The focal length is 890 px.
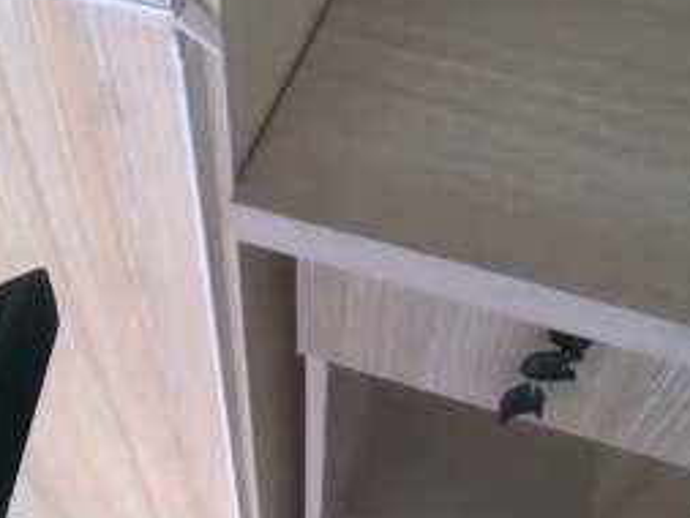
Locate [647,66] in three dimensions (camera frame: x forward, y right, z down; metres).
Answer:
(0.499, 0.164, -0.101)

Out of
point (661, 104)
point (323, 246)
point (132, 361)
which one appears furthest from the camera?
point (132, 361)

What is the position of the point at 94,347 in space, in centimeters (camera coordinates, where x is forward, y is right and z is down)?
(55.9, -15.7, 5.8)

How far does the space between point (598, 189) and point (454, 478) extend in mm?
572

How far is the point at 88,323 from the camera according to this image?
535 millimetres

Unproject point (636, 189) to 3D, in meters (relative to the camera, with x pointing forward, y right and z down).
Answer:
(0.444, 0.142, -0.032)

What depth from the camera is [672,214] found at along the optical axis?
43.7cm

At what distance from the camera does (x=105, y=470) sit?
72.2 centimetres

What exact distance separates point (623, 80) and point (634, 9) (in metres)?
0.062

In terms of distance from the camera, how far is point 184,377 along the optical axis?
21.89 inches

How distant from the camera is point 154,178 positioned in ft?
1.358

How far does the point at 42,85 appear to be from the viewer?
15.23 inches

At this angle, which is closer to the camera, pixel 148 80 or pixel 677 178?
pixel 148 80

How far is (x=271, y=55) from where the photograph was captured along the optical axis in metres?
0.441

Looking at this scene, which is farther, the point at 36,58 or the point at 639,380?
the point at 639,380

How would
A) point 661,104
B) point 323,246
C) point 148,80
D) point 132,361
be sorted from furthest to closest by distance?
1. point 132,361
2. point 661,104
3. point 323,246
4. point 148,80

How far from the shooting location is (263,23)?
1.363ft

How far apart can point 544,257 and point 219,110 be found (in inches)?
6.32

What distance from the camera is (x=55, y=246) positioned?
0.482 meters

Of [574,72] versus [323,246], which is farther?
[574,72]

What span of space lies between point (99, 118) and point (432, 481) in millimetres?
657

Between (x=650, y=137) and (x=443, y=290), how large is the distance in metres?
0.139

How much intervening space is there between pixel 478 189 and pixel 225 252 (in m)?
0.129
